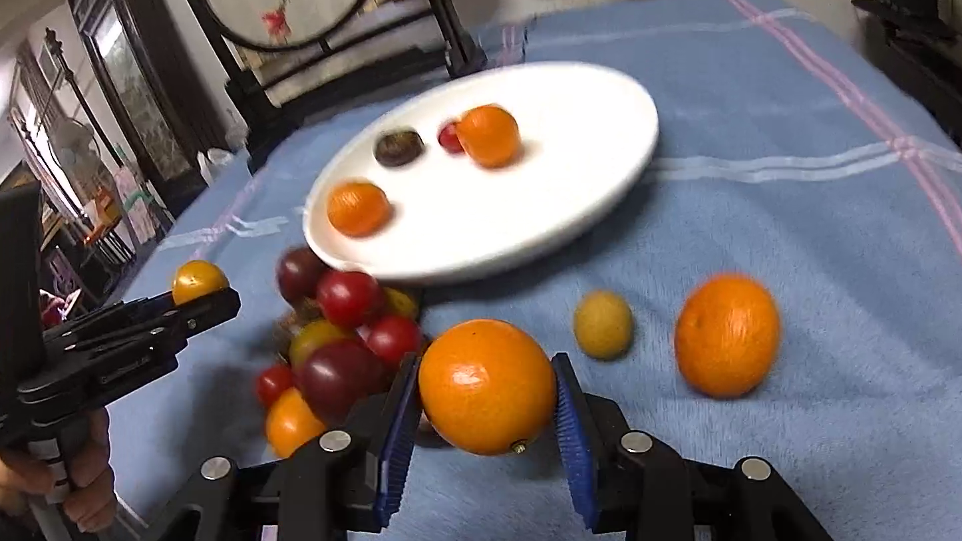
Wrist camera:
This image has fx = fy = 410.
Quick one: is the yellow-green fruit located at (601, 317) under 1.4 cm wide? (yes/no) no
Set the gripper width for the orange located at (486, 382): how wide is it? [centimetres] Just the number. 3.5
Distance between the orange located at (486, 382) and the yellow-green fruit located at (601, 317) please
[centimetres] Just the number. 7.6
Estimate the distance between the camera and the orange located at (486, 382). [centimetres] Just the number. 9.7
